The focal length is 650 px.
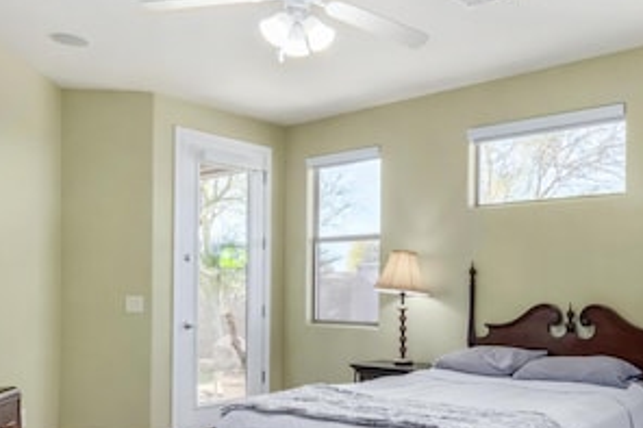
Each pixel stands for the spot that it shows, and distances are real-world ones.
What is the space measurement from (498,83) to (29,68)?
10.6 ft

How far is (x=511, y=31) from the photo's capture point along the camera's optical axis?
383 centimetres

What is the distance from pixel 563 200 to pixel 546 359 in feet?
3.59

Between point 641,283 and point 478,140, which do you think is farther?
point 478,140

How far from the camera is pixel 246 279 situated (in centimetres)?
595

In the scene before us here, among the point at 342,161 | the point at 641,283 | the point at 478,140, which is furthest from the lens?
the point at 342,161

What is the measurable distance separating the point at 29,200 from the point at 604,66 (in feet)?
13.0

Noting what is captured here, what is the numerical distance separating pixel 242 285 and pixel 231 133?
132 cm

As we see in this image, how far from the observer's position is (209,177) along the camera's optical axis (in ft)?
19.2

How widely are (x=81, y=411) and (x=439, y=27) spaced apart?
3.84 m

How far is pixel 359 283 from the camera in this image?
5590 mm

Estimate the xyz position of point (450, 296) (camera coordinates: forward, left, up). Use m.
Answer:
(4.73, -0.98, -0.62)

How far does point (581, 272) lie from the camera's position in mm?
3954

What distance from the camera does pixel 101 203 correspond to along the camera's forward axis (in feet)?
17.6

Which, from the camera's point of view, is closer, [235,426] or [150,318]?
[235,426]

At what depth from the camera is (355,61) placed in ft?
14.8

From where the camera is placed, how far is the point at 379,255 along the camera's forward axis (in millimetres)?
5382

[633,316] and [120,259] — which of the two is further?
[120,259]

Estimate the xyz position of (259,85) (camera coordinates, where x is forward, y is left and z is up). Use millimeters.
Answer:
(5160, 413, 928)

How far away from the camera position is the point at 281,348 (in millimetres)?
6060

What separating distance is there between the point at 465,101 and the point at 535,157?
0.74 m

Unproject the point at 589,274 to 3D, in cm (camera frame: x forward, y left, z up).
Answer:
(390, -172, -38)

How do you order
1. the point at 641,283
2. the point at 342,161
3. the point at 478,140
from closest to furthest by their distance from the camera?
the point at 641,283 < the point at 478,140 < the point at 342,161
